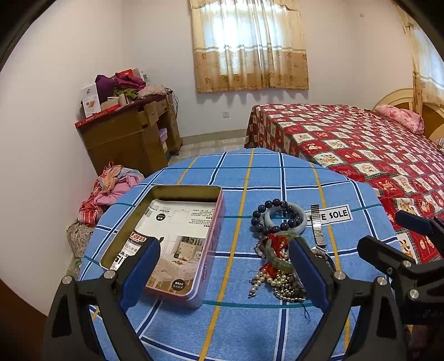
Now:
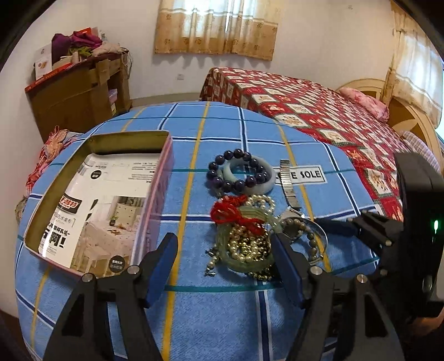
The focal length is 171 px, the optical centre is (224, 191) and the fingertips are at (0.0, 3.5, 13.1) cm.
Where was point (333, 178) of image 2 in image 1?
[359, 215]
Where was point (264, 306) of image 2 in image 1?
[284, 320]
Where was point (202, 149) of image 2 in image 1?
[249, 198]
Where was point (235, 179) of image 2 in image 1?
[273, 224]
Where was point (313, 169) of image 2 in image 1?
[341, 209]
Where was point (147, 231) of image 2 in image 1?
[205, 263]
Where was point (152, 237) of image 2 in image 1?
[207, 267]
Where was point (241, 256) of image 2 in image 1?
[272, 282]
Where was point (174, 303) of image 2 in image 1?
[218, 313]
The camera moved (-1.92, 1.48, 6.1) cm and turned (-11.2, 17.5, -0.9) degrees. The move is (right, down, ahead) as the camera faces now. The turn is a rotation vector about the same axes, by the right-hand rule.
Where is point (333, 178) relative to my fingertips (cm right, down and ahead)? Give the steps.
Match in image 1: (359, 215)
Lens distortion: too large to triangulate
Depth by eye: about 23.3 cm
Right of the camera: about 17.6 cm
Down from the camera: about -2.1 cm
Offset = (right, down, depth) - fingertips = (17.6, -2.1, 23.3) - (0.0, 3.5, 13.1) = (17.6, -5.6, 10.2) cm
If I closed now, would that point be between the fingertips? no
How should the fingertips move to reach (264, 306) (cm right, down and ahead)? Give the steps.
Match in image 1: (284, 320)
Lens distortion: too large to triangulate
Depth by eye: about 12.1 cm
Right of the camera: about 3.5 cm
Down from the camera: about 10.0 cm
Offset = (right, down, depth) - fingertips = (3.5, 10.0, 12.1) - (0.0, 3.5, 13.1) = (3.5, 6.5, -1.0) cm
If I closed now, would that point be between the fingertips? no
